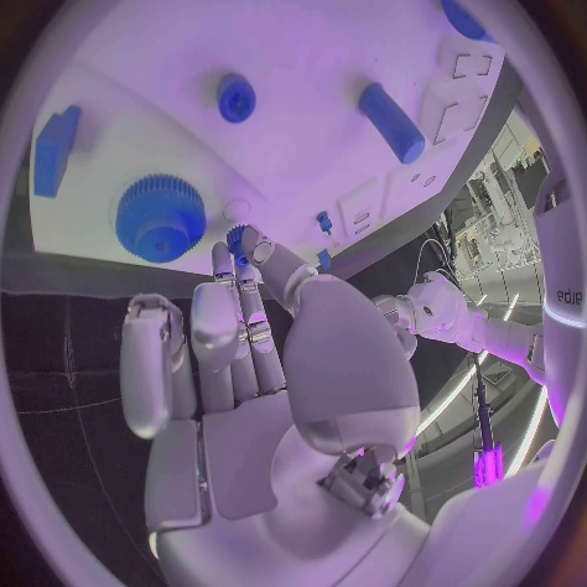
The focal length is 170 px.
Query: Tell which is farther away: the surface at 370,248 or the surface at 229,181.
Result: The surface at 370,248 is further.
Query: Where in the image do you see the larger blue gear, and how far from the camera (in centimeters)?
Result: 161,217, 7.5 cm
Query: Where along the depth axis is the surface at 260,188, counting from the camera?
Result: 11.6 cm or so.
